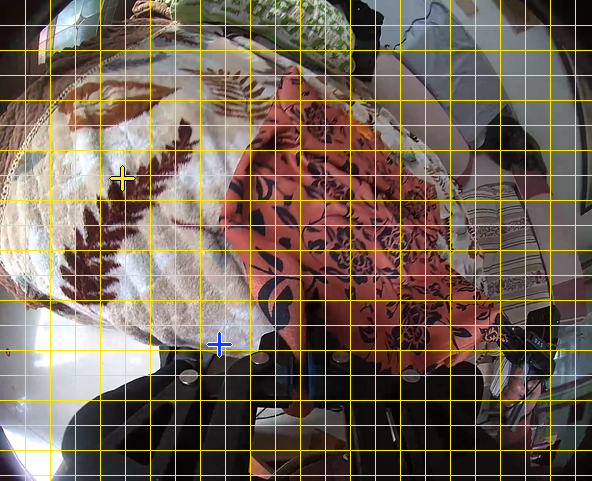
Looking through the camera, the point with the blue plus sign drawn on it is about 19.6 cm away.
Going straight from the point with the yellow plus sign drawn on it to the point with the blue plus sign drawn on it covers 17.8 cm.
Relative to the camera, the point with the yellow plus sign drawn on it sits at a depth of 14.7 cm.
